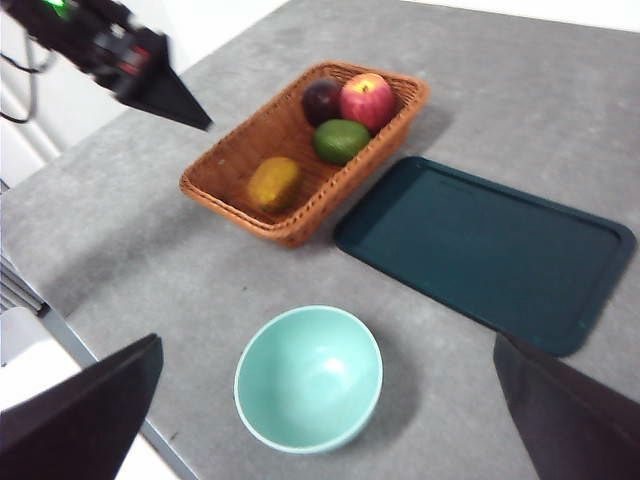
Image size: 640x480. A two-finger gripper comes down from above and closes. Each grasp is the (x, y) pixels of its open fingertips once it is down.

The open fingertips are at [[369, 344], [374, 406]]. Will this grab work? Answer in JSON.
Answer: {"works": false, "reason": "too_narrow"}

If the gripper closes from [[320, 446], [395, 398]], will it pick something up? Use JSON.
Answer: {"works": false, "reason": "slips"}

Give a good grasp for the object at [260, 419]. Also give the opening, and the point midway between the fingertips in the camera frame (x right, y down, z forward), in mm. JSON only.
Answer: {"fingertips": [[341, 362], [381, 335]], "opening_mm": 43, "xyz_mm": [30, 98, 401]}

